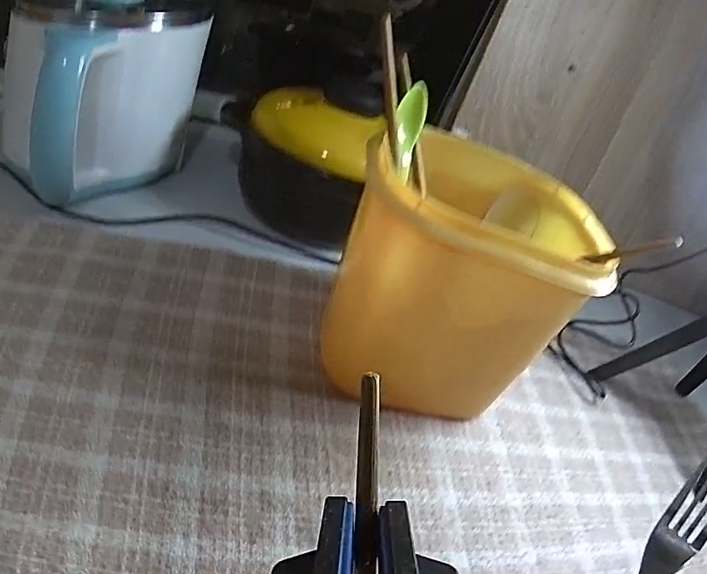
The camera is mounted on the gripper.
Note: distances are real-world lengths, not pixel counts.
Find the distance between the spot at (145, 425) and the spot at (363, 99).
28.8cm
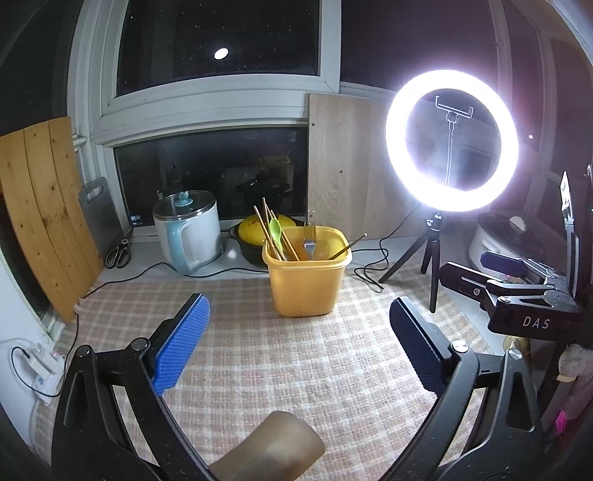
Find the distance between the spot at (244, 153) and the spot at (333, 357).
55.8cm
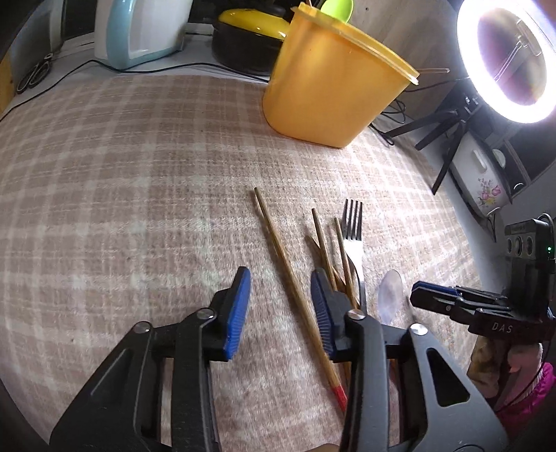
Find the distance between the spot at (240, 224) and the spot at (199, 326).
10.0cm
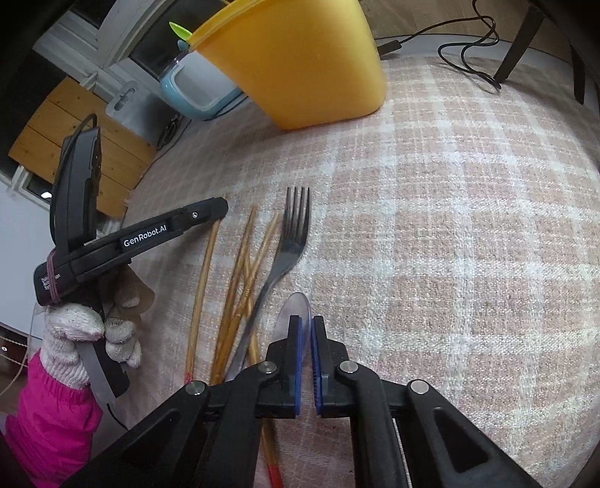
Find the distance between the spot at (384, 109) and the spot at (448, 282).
15.7cm
